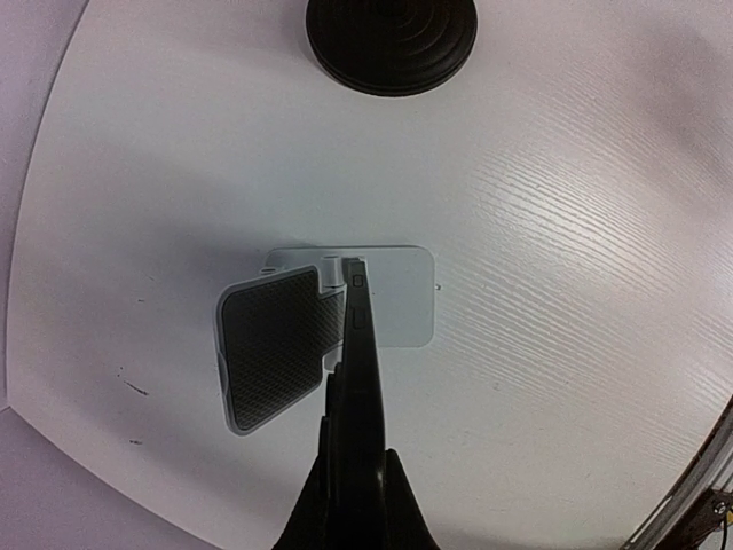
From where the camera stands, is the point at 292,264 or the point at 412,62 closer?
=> point at 412,62
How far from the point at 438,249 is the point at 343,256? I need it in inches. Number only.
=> 2.4
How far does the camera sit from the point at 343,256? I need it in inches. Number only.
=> 9.8
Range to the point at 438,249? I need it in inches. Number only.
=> 9.8
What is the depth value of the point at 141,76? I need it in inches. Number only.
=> 9.7
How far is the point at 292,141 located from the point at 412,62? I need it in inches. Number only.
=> 3.7
